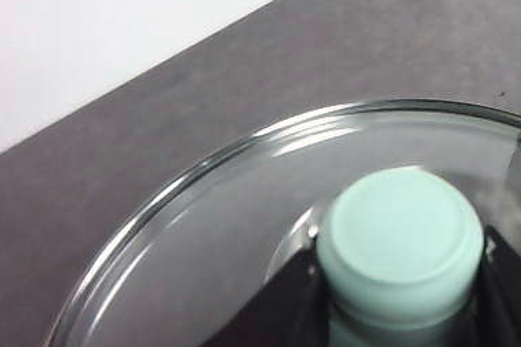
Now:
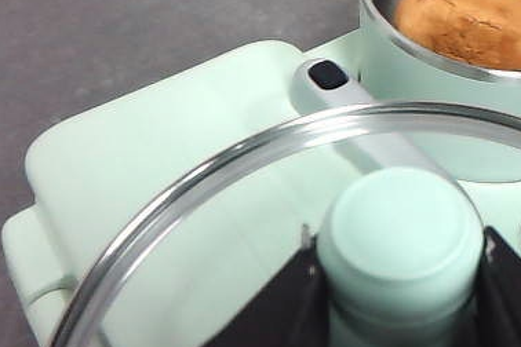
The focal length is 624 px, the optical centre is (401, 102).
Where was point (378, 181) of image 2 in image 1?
moved
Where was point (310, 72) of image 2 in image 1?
out of view
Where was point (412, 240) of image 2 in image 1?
moved
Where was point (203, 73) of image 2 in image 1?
out of view
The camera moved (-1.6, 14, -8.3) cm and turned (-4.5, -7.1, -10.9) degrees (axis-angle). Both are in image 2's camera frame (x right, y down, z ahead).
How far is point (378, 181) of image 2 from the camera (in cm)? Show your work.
Same point in image 1: it moved, so can't triangulate
Depth by eye ≈ 12.0 cm
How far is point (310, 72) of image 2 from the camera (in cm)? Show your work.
Same point in image 1: out of view, so can't triangulate
Depth by eye ≈ 33.0 cm
